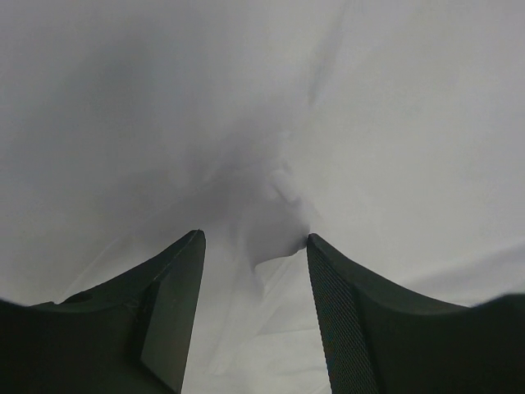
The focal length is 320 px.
**How far should the hand move laterally to line up with the white fabric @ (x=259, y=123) in cm?**
Approximately 0.3 cm right.

**What's the along-axis gap between the gripper tips and the white fabric in cm?**
3.6 cm more.

